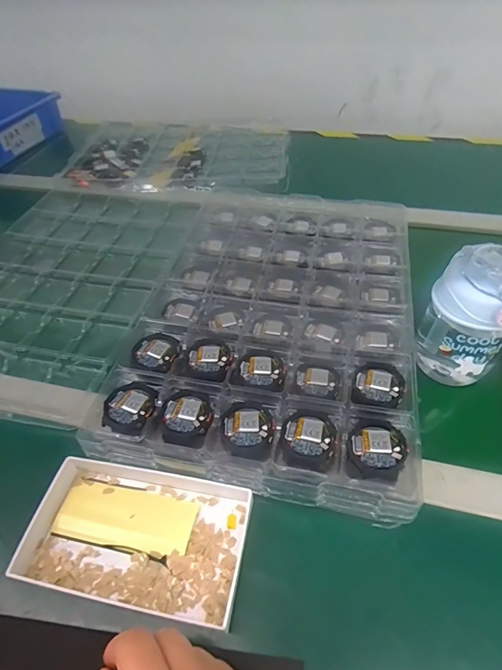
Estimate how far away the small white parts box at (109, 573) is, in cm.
32.6
